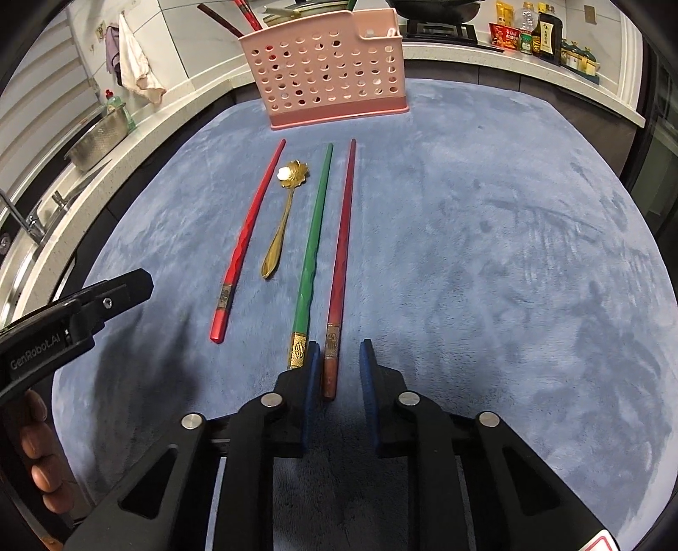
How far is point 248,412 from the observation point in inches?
2.72

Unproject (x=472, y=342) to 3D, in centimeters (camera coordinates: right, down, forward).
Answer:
(6.8, 2.9, 12.1)

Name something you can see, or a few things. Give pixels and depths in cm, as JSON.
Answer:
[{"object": "blue mat", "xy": [487, 254], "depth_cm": 14.6}, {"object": "pink perforated holder", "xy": [326, 72], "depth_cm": 22.9}, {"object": "green chopstick", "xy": [316, 237], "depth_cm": 17.5}, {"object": "dark red chopstick", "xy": [343, 237], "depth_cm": 17.1}, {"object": "gold spoon", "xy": [284, 221], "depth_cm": 19.3}]

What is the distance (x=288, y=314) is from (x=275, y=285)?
2.3 centimetres

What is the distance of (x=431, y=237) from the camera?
0.160 m

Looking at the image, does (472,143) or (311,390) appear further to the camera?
(472,143)

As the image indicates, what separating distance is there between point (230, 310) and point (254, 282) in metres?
0.025

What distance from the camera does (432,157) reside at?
0.680 feet

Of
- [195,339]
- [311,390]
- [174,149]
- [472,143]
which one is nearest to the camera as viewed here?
[311,390]

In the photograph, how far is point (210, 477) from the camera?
0.178 ft

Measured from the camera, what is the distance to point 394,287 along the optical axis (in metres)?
0.147

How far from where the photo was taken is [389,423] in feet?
0.232

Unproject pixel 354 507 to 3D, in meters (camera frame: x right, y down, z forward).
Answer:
(0.006, 0.103, 0.088)

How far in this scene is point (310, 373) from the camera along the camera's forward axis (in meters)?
0.097

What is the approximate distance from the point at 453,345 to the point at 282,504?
0.119 meters

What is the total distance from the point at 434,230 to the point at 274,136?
249 millimetres

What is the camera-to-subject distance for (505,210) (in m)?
0.162

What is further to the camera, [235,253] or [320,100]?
[320,100]
